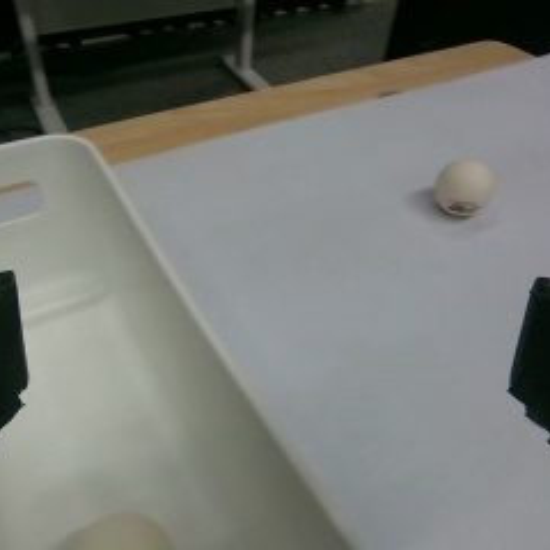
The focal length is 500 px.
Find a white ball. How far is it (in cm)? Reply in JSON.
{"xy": [464, 191], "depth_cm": 34.3}
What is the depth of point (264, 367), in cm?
26.9
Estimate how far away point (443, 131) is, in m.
0.453
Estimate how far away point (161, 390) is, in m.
0.250
